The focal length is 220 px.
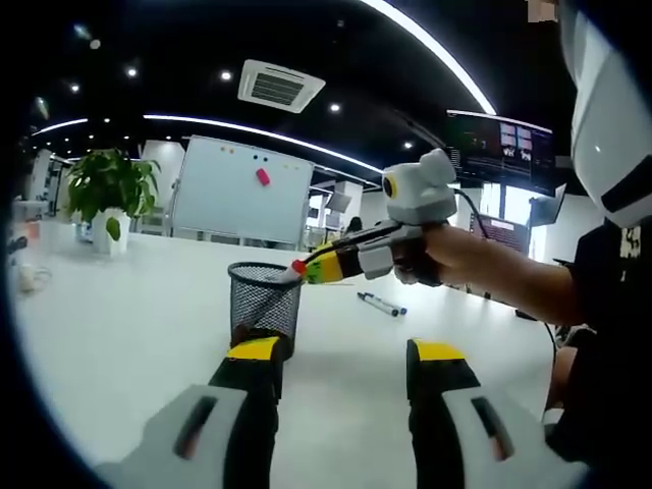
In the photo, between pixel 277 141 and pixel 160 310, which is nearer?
pixel 160 310

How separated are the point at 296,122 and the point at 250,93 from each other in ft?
4.87

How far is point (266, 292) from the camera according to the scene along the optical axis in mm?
195

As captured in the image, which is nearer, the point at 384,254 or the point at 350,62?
the point at 384,254

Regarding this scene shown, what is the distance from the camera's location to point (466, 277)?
0.22m

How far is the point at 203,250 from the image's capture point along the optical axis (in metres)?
0.73

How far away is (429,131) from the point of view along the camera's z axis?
10.514 feet

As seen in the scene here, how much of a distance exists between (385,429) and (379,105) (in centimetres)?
348.0

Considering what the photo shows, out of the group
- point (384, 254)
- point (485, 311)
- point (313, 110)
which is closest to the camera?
point (384, 254)

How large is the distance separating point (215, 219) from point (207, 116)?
3187 mm

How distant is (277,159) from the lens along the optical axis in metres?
1.33

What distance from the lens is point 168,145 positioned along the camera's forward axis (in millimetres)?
3468

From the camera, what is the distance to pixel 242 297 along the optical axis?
0.19 m

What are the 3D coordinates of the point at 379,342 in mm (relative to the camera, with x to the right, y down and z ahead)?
(61, 146, 307)

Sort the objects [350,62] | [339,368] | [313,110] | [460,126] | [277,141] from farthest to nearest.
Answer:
[277,141] → [313,110] → [350,62] → [460,126] → [339,368]

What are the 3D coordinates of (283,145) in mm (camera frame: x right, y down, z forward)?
(-1291, -2361, 4426)

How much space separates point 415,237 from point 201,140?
144.3 cm

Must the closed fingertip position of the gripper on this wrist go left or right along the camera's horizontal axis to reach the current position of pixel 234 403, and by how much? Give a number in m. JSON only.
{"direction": "left", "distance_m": 0.033}

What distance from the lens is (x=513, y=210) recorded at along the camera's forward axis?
123.29 inches

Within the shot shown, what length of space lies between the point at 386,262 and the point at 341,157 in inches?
195.14

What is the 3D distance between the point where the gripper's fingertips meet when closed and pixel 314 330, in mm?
212

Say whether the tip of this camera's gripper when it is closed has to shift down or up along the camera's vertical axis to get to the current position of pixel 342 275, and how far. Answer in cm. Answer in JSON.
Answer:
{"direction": "up", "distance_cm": 2.3}

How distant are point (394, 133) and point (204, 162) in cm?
350.4

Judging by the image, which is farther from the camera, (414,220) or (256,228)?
(256,228)

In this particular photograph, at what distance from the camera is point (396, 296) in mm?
591

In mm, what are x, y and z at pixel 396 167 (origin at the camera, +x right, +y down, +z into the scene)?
(61, -87, 216)

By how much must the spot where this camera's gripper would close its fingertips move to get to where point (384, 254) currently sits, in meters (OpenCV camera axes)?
(0.045, -0.045, 0.079)
